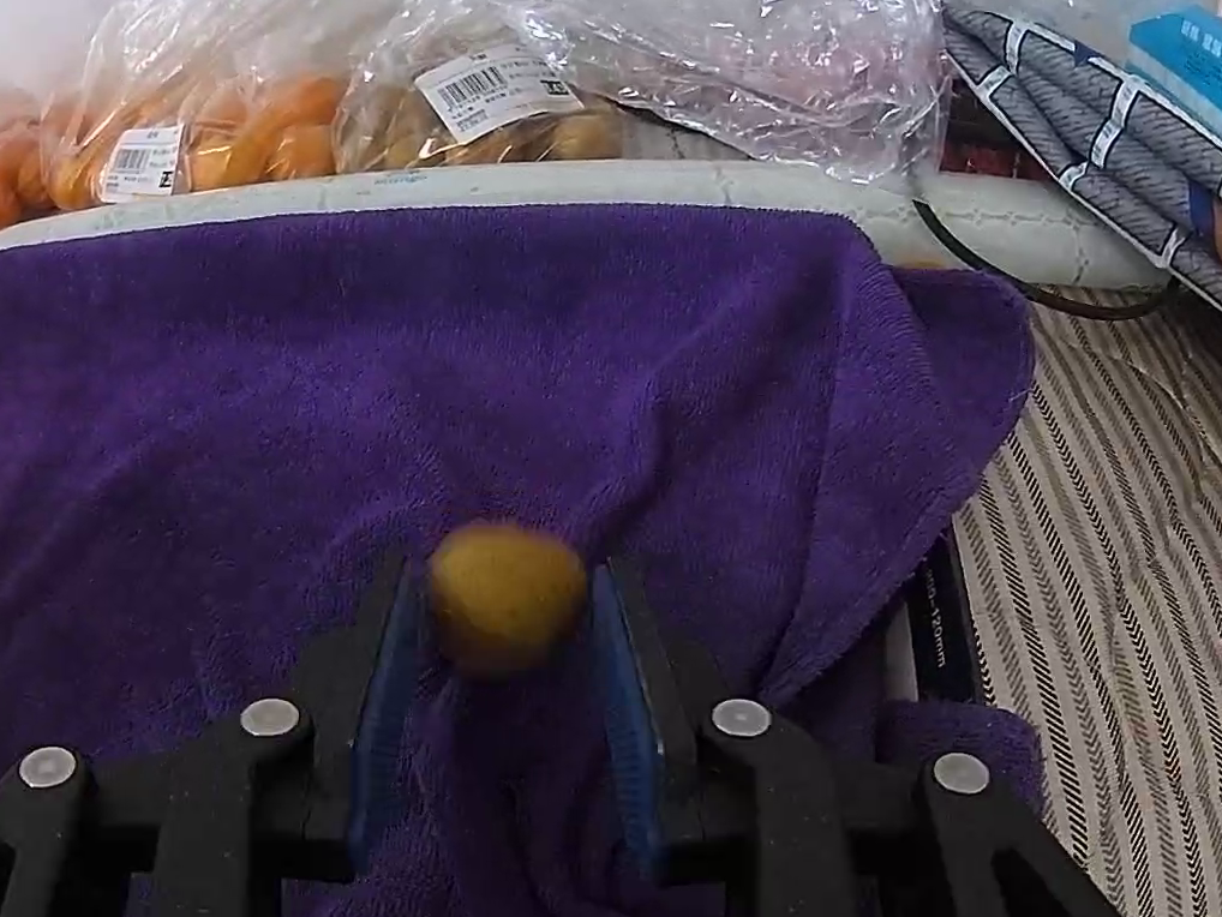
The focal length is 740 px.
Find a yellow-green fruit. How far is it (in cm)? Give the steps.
Location: (505, 588)
Edge pixels: (508, 525), (508, 675)
Apparent size = 675 - 525 = 150 px
Actual size ≈ 2.7 cm
Depth = focal length * actual size / apparent size = 740 * 2.7 / 150 = 13.3 cm
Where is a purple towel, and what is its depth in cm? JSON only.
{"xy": [166, 447], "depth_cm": 18.9}
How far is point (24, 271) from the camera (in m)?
0.227
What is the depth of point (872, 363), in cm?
14.4
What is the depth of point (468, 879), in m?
0.104
